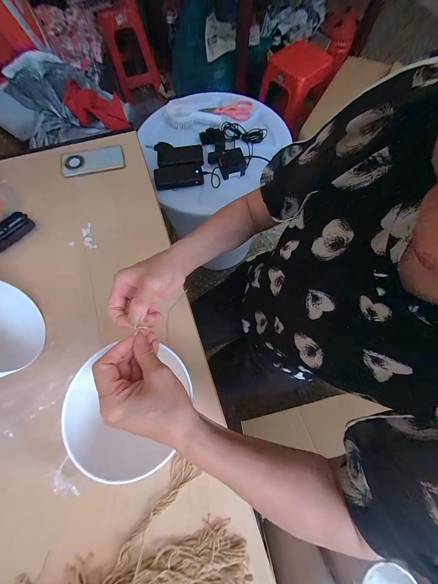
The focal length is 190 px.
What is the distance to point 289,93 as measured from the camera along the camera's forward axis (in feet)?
4.08

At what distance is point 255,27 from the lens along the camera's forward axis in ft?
4.05

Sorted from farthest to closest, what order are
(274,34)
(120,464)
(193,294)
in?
(274,34), (193,294), (120,464)

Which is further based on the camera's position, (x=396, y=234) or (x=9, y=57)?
(x=9, y=57)

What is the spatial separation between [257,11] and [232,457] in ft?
7.10

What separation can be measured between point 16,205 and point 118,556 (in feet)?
2.40

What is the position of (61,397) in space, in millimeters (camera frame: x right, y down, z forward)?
(-296, 198, 354)

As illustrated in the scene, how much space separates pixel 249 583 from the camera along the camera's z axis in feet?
0.96

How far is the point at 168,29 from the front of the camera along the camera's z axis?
4.057 feet

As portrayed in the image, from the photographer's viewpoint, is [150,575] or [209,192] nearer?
[150,575]

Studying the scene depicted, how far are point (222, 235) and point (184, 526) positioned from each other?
1.625 ft

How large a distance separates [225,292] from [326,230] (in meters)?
0.34

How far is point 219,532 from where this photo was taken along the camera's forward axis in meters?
0.31

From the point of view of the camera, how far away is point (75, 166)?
19.94 inches

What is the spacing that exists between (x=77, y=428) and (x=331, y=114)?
1751 mm

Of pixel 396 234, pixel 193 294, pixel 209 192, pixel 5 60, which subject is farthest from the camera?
pixel 5 60

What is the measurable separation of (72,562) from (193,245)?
21.20 inches

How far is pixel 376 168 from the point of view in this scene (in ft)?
0.64

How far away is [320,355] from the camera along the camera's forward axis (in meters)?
0.25

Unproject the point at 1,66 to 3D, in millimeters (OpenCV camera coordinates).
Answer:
(-797, -826, 690)

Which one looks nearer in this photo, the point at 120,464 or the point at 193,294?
the point at 120,464

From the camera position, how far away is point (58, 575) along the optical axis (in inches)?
11.53

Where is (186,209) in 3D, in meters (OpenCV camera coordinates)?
(-0.102, -0.259, 0.592)
